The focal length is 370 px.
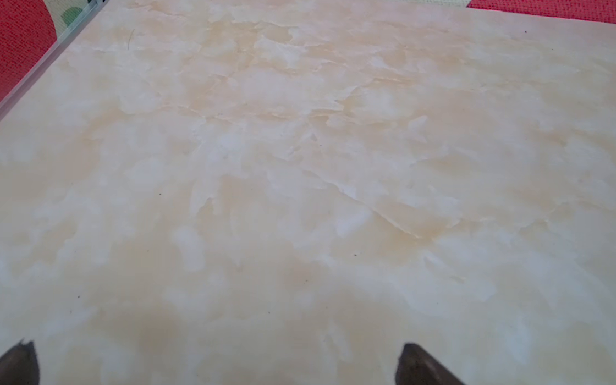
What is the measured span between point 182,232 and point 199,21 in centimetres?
21.0

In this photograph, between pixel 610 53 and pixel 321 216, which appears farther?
pixel 610 53

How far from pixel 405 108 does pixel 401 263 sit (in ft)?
0.388

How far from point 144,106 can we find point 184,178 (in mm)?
71

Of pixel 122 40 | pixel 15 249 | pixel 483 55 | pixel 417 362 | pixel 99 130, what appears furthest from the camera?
pixel 483 55

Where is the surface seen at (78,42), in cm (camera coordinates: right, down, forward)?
(-19.5, -12.0, 27.0)

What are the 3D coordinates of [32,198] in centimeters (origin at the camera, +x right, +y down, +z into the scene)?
(-15.7, 0.4, 18.3)

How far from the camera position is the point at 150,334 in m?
0.160

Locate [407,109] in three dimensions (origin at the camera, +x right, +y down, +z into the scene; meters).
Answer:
(0.066, -0.056, 0.282)

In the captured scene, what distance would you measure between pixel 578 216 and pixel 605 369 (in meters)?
0.079

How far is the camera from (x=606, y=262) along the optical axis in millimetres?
232

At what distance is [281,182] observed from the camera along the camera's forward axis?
0.732 feet

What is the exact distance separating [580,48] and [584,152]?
131mm

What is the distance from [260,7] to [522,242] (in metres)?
0.268

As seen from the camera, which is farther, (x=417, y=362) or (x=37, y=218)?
(x=37, y=218)

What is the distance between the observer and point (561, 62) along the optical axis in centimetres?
34.5

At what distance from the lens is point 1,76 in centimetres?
27.1

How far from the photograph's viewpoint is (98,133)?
8.60 inches

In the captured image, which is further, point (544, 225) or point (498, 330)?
point (544, 225)

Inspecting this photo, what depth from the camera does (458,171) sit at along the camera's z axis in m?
0.253

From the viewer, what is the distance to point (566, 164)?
27.3 centimetres

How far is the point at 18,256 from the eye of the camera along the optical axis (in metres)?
0.163

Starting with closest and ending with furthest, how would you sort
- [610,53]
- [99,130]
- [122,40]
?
[99,130] < [122,40] < [610,53]
